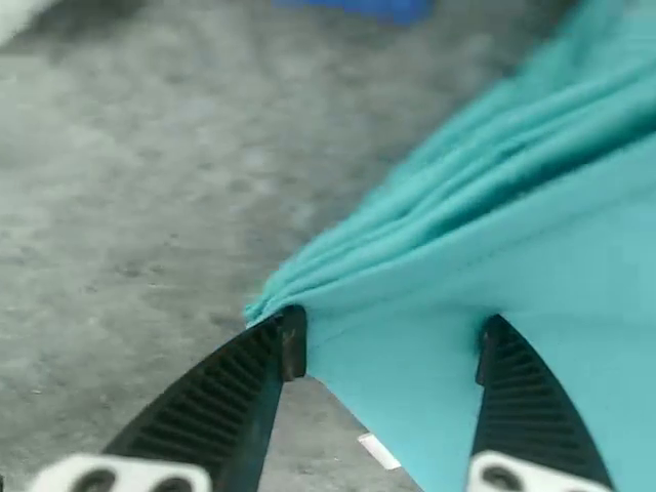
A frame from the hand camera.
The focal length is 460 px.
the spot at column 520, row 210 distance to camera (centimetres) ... 11
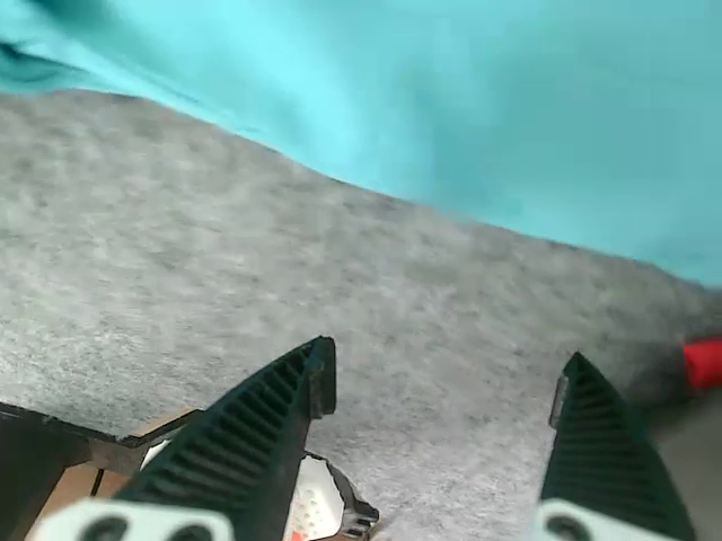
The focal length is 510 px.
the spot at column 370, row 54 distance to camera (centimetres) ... 13
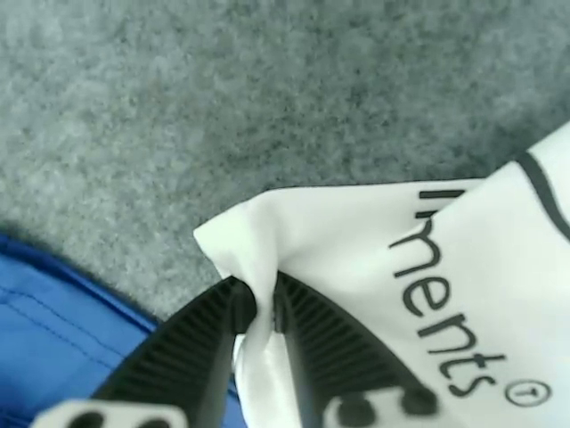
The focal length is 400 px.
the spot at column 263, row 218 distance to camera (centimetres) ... 11
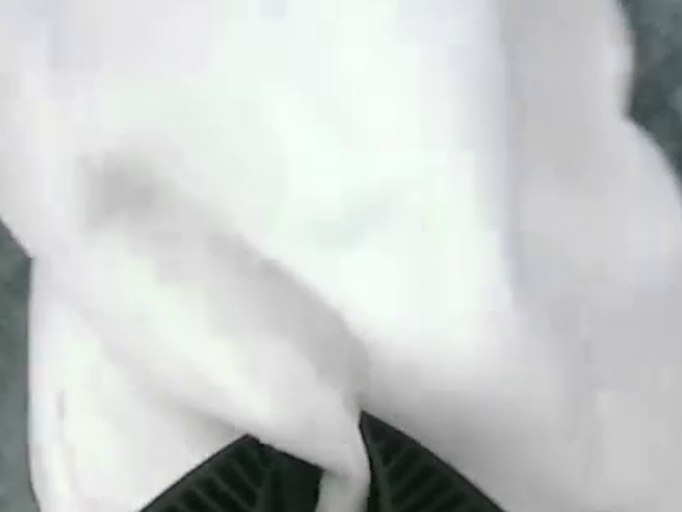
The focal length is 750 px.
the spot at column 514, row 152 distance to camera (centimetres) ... 12
